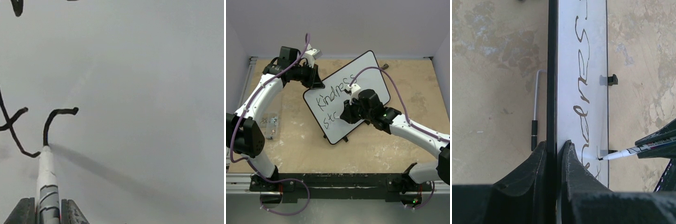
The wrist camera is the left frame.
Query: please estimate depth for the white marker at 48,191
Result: 138 millimetres
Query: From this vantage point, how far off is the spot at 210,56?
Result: 153 millimetres
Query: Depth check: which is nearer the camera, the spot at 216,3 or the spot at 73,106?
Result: the spot at 216,3
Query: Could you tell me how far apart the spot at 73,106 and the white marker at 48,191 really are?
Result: 50 millimetres
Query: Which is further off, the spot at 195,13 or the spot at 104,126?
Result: the spot at 104,126
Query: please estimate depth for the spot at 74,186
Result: 207 millimetres
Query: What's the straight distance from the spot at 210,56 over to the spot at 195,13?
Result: 20 millimetres
